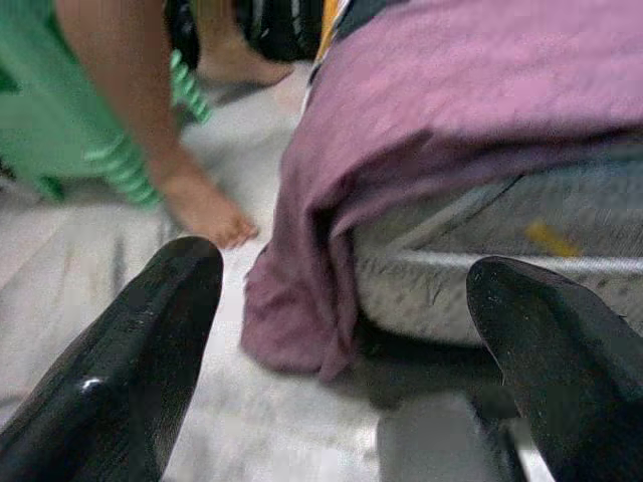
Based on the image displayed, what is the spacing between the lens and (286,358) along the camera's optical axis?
1.803 ft

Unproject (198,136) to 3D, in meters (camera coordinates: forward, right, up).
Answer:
(0.962, -0.298, 0.253)

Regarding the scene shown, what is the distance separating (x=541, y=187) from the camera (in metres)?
0.192

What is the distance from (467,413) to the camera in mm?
225

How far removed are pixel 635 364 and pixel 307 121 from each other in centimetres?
20.0

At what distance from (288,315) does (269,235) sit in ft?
0.798

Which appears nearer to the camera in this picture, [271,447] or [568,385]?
[568,385]

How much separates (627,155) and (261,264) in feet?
1.706

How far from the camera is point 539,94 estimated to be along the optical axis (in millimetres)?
171

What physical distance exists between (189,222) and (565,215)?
661 mm

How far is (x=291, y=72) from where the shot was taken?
3.363 feet

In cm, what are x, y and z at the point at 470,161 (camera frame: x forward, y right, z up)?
(19.4, 7.1, 3.9)

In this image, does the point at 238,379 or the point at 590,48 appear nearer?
the point at 590,48

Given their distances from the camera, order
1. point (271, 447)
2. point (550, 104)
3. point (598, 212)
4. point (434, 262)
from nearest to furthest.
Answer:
point (550, 104) < point (598, 212) < point (434, 262) < point (271, 447)

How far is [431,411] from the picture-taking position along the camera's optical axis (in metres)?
0.231

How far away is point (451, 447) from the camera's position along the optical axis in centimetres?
19.9

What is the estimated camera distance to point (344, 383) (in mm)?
570

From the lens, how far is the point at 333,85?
223mm

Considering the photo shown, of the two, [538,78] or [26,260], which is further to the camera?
[26,260]

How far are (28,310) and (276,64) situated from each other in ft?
2.521

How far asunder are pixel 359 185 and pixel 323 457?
0.439 m

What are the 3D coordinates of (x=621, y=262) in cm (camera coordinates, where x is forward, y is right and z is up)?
(21.7, 16.2, -1.1)

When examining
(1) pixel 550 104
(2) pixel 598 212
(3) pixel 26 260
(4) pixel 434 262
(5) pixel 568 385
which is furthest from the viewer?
(3) pixel 26 260
